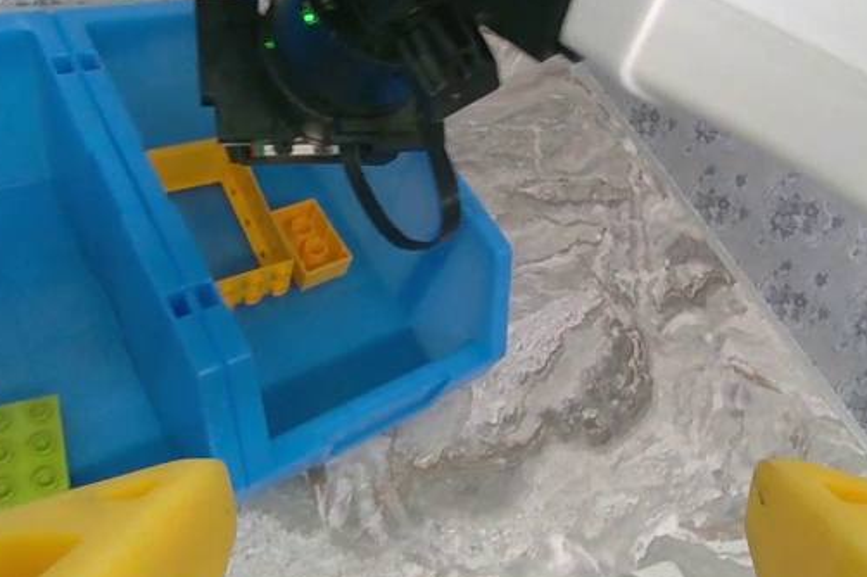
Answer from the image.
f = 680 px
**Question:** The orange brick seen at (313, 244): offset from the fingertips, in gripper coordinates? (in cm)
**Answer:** The TCP reaches the orange brick seen at (313, 244) after a tool-frame translation of 10.5 cm to the left, 10.6 cm down and 29.9 cm forward.

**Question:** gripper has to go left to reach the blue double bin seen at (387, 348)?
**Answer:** Yes.

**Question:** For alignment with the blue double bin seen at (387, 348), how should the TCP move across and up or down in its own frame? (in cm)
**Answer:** It's 6.0 cm to the left and 16.3 cm down in the gripper's frame.

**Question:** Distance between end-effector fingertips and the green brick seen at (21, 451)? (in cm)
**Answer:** Looks like 29.1 cm.

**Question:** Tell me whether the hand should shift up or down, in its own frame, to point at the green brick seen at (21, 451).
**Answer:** For pointing at the green brick seen at (21, 451), the required vertical shift in the gripper frame is down.

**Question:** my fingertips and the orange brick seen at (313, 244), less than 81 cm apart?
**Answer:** Yes.

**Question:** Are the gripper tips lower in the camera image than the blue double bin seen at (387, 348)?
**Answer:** Yes.

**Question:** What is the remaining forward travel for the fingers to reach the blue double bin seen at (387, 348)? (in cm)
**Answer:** Still 27.5 cm.

